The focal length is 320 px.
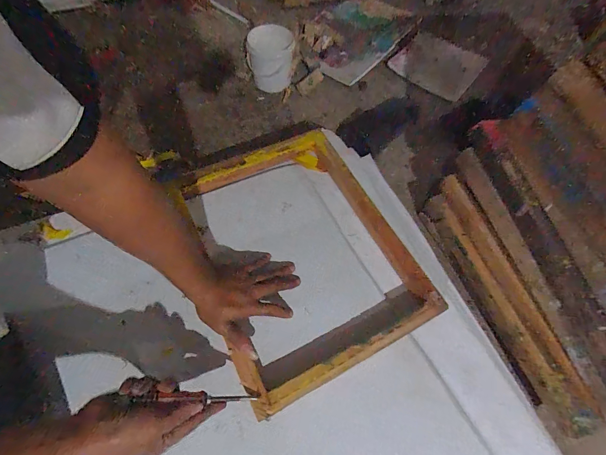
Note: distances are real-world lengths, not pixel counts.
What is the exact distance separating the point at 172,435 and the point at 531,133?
0.666m

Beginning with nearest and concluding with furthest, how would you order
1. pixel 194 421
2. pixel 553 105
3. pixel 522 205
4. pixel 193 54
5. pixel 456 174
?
pixel 194 421 < pixel 553 105 < pixel 522 205 < pixel 456 174 < pixel 193 54

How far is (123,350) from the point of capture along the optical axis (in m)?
0.505

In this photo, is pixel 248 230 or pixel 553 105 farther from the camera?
pixel 248 230

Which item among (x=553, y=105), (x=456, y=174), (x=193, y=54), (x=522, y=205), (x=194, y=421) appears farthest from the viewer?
(x=193, y=54)

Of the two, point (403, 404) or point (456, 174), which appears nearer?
point (403, 404)

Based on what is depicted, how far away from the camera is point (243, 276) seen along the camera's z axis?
1.791 ft

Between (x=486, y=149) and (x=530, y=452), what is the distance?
48.6 centimetres

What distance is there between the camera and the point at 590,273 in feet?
1.496

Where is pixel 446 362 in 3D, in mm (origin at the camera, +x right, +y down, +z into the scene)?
(239, 223, 524)

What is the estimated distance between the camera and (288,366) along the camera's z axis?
1.604 feet

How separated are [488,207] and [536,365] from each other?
0.911ft

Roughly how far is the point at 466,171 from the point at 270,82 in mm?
552

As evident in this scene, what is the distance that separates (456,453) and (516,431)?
10.1 centimetres

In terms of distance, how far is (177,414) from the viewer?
15.24 inches

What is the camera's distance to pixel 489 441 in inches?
18.54

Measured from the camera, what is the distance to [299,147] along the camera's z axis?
67.2 centimetres

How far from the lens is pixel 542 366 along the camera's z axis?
51.8cm

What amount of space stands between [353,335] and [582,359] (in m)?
0.333

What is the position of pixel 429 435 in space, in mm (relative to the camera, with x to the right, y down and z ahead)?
(190, 313, 476)

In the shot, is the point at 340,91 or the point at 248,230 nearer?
the point at 248,230

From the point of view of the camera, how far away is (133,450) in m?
0.354

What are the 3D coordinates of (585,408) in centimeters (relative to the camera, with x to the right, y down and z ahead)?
(41.9, 26.7, 46.8)
